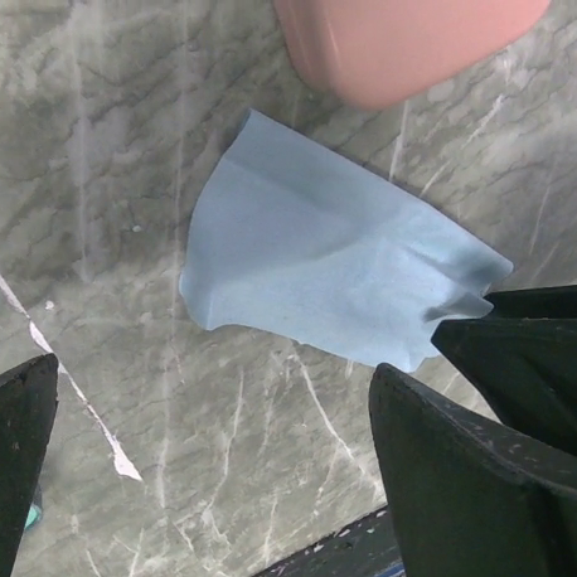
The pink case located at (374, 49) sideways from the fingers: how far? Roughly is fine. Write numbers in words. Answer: Forty millimetres right
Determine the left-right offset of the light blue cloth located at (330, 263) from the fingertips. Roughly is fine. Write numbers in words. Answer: Forty-one millimetres right
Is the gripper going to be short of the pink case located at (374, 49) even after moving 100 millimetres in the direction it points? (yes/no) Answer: No
